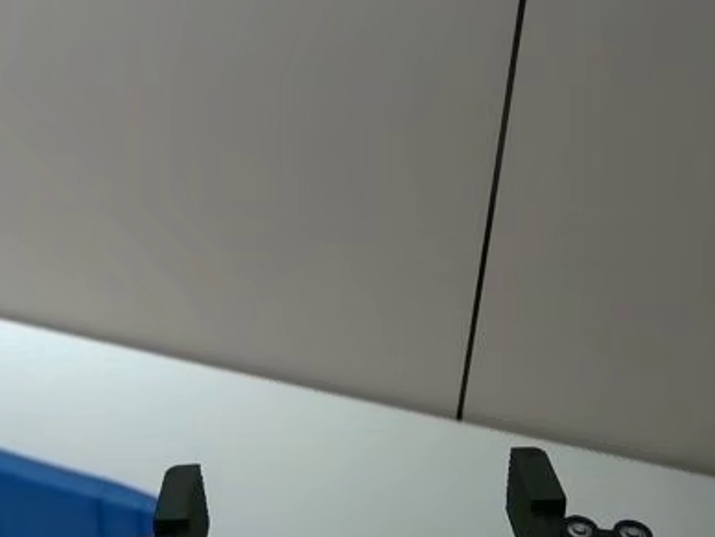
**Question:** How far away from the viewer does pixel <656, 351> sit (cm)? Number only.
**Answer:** 50

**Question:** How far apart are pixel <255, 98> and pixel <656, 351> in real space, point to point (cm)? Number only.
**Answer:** 33

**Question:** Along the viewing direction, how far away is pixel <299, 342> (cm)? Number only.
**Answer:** 59

